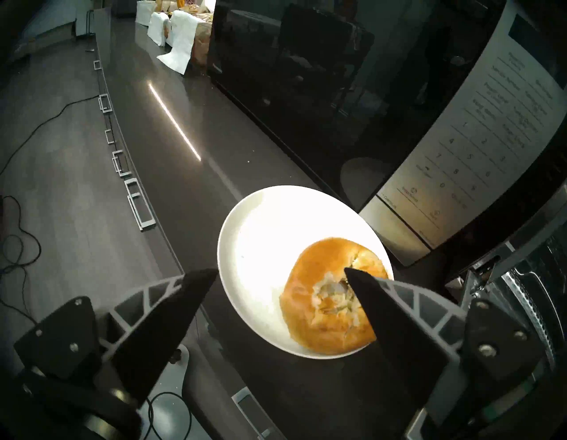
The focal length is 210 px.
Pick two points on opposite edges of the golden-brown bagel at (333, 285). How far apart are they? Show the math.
Real span ≈ 9.9 cm
Edge pixels: (320, 353), (343, 238)
Apparent span = √((343 − 320)² + (353 − 238)²) = 117 px
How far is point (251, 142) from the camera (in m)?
0.331
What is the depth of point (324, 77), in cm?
23.7
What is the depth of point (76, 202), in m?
1.059
